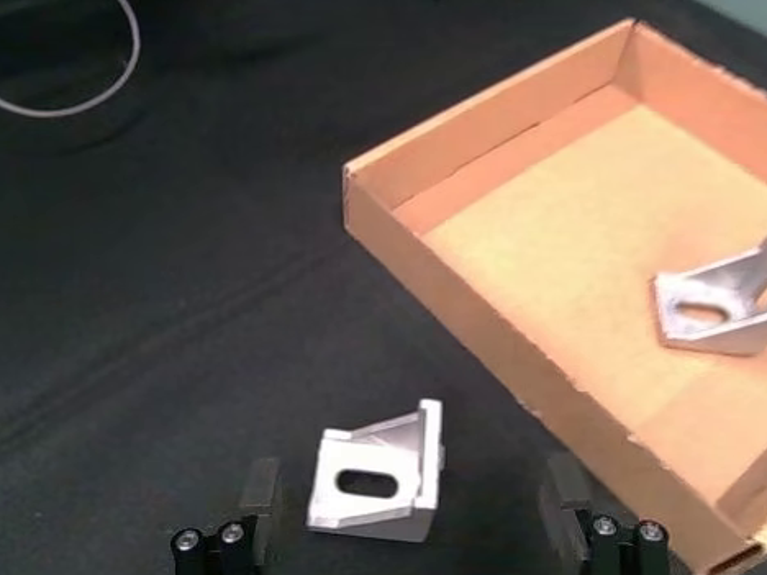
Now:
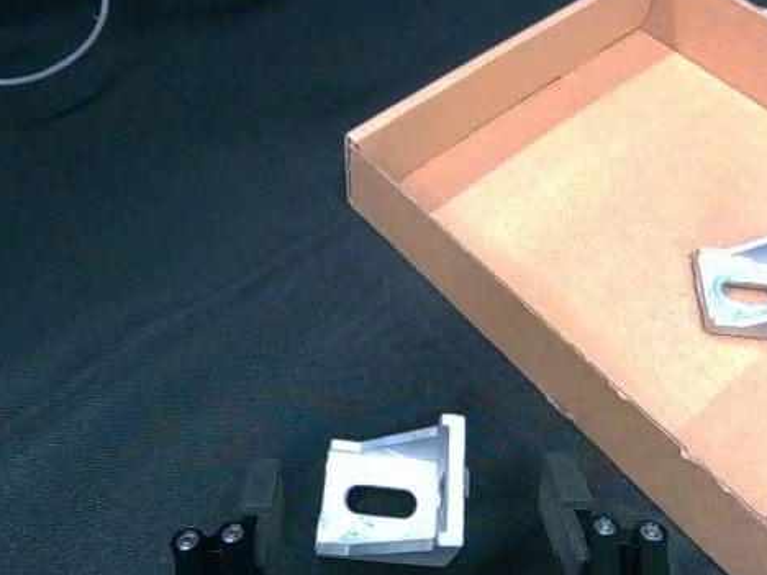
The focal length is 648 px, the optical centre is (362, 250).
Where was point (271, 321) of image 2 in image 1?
[273, 328]
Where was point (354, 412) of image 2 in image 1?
[346, 408]
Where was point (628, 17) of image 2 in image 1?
[599, 72]
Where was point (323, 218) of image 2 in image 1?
[322, 241]
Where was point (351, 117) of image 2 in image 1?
[349, 151]
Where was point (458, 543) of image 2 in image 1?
[431, 506]
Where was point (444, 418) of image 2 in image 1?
[423, 402]
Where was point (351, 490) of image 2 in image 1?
[341, 473]
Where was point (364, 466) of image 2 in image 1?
[353, 452]
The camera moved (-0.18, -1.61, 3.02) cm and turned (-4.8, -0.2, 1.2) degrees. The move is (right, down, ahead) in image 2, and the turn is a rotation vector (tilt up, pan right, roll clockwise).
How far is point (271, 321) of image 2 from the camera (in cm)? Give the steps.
In image 1: (273, 328)
Lens distortion: small
Corrected for the turn = (273, 328) rotated by (4.8, 0.2, -1.2) degrees = (277, 275)
Shift in y = 275 - 321 = -46 px
Pixels from centre = 275 - 250 = 25 px
Depth = (focal length * move down - pixels from centre * move ahead) / shift = (648 * (-1.61) - 25 * 3.02) / (-46) = (-1043.28 - 75.5) / (-46) = -1118.78 / (-46) = 24.3 cm
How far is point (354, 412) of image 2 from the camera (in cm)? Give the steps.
In image 1: (346, 408)
Lens distortion: small
Corrected for the turn = (346, 408) rotated by (4.8, 0.2, -1.2) degrees = (351, 352)
Shift in y = 352 - 412 = -60 px
Pixels from centre = 352 - 250 = 102 px
Depth = (focal length * move down - pixels from centre * move ahead) / shift = (648 * (-1.61) - 102 * 3.02) / (-60) = (-1043.28 - 308.04) / (-60) = -1351.32 / (-60) = 22.5 cm
